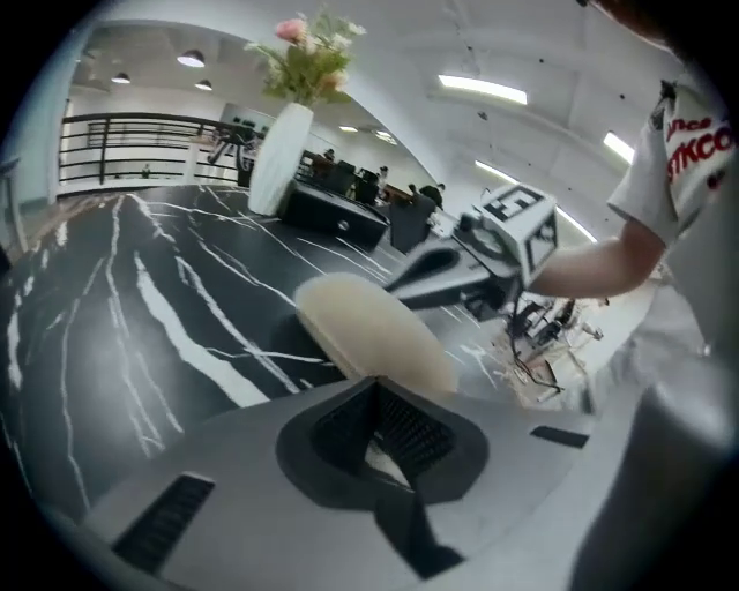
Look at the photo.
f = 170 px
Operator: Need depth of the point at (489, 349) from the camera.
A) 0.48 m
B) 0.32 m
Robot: B
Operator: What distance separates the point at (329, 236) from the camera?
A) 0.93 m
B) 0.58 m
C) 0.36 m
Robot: C
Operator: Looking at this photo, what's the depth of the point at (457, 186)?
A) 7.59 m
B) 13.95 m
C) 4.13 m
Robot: C
